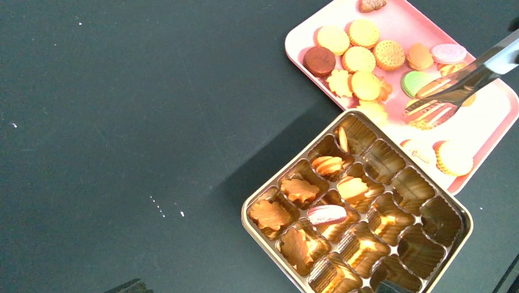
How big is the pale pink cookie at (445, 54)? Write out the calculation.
True span ≈ 4.6 cm
Opposite edges: (432, 54), (466, 54)
Span in pixels = 466 − 432 = 34 px
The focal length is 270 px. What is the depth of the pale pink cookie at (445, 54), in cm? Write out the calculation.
Depth = focal length × true span / span in pixels = 270 × 4.6 / 34 = 36.5 cm
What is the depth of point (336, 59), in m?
0.38
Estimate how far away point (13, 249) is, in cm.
27.6
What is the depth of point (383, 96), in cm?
36.1
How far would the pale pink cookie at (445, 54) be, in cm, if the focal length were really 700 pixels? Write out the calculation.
Depth = focal length × true span / span in pixels = 700 × 4.6 / 34 = 94.7 cm
